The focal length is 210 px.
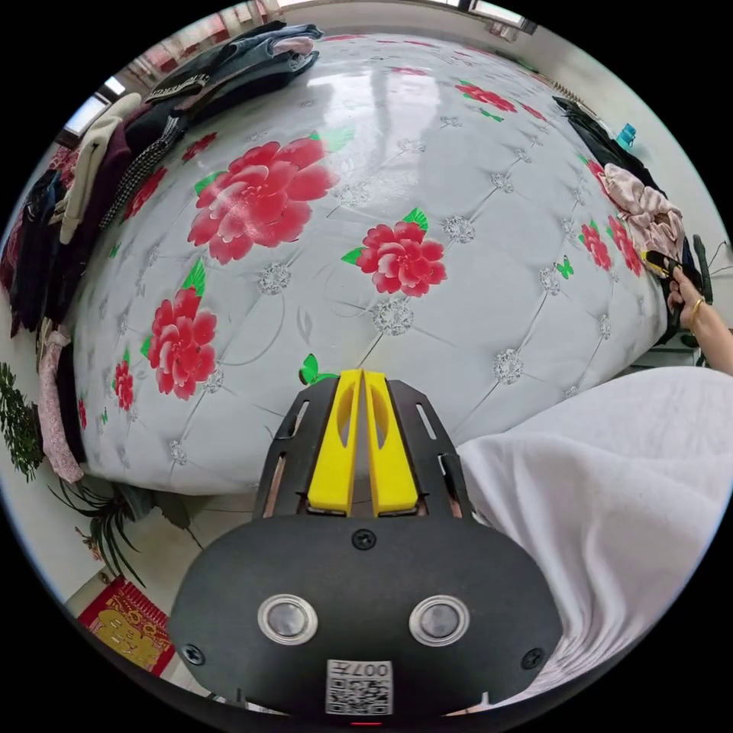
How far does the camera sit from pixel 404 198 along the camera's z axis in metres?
0.175

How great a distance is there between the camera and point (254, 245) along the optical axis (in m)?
0.180

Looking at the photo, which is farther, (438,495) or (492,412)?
(492,412)

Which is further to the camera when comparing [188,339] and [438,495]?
[188,339]

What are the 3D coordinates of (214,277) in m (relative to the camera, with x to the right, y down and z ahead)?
(-0.167, -0.101, 0.183)

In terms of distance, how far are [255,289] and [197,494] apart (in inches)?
10.74

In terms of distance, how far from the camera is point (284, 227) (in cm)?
17.9

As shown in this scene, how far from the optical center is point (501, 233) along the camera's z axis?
0.175 m

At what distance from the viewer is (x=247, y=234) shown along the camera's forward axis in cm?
18.0

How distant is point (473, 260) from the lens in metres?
0.177

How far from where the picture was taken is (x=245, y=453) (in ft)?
0.617

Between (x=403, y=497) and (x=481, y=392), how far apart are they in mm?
150

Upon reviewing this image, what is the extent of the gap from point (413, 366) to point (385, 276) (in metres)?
0.083

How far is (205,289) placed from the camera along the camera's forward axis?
184mm

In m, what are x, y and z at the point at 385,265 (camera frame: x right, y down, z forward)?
(0.014, -0.094, 0.179)

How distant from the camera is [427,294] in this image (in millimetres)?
178

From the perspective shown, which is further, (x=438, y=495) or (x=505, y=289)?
(x=505, y=289)

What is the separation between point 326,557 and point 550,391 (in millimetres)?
246

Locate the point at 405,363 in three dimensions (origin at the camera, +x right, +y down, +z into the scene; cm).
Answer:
(3.0, -0.7, 18.0)

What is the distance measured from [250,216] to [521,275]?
296mm

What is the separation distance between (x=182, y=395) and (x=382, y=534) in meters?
0.261
